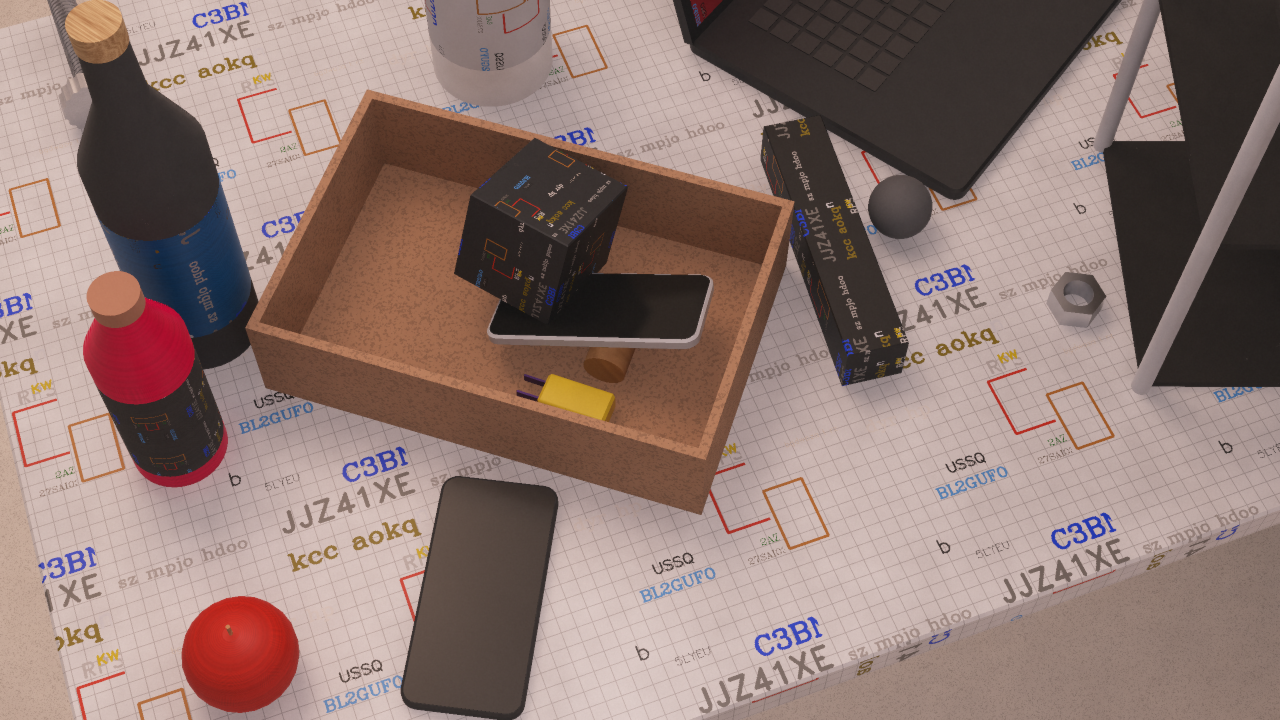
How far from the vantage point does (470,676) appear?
3.630 ft

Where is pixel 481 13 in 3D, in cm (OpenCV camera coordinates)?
(-10.7, -23.5, 125.3)

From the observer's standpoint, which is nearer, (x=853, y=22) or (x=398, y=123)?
(x=398, y=123)

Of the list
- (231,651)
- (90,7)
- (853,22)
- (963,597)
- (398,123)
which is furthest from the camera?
(853,22)

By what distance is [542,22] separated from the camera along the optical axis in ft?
4.26

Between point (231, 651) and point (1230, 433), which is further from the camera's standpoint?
point (1230, 433)

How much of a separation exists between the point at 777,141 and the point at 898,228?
103 mm

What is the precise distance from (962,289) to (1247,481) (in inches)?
8.82

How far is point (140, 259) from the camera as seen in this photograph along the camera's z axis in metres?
1.11

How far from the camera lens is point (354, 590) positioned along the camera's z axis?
114.3 centimetres

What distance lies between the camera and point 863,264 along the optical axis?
4.011 ft

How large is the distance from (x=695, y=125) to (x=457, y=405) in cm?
30.8

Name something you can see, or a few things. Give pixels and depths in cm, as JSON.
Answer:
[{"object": "nut", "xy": [1079, 288], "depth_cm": 125.1}, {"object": "phone", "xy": [616, 314], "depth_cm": 119.3}]

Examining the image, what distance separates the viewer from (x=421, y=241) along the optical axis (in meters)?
1.27

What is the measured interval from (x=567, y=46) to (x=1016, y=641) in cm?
98.6

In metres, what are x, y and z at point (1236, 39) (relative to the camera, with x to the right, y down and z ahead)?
(0.374, -0.201, 1.159)

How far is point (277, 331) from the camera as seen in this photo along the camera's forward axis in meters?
1.15

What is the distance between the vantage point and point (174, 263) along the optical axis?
3.670 feet
